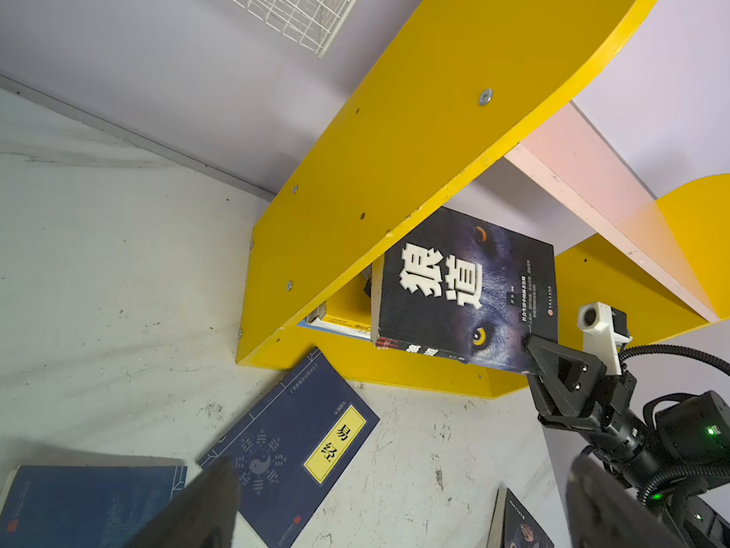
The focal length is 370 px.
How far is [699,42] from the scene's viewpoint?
0.450 meters

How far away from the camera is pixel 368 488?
51.8 centimetres

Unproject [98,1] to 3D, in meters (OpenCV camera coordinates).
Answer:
(-0.279, -0.270, 0.429)

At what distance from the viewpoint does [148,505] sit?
375mm

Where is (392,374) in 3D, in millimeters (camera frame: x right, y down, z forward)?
(47, 151, 610)

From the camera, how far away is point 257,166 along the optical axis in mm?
619

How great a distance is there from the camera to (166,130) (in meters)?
0.561

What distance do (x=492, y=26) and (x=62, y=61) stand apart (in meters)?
0.507

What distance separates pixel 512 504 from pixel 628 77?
66.3cm

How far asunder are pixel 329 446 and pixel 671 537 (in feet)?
1.526

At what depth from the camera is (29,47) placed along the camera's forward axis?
0.467 meters

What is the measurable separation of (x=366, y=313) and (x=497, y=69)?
252mm

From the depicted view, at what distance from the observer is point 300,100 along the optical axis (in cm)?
52.8

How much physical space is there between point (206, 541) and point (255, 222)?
542mm

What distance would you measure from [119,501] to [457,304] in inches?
13.58

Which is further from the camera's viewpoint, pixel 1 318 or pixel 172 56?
pixel 172 56

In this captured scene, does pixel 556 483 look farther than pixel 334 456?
Yes

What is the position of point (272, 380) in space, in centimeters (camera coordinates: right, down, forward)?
(-11.5, 12.7, 50.6)

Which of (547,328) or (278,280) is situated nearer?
(547,328)

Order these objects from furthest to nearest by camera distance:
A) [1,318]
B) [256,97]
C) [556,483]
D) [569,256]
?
[556,483], [569,256], [256,97], [1,318]

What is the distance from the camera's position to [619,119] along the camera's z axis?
1.800 ft

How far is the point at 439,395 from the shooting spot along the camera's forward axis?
0.669 meters

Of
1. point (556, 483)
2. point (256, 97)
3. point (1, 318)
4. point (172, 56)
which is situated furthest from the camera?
point (556, 483)
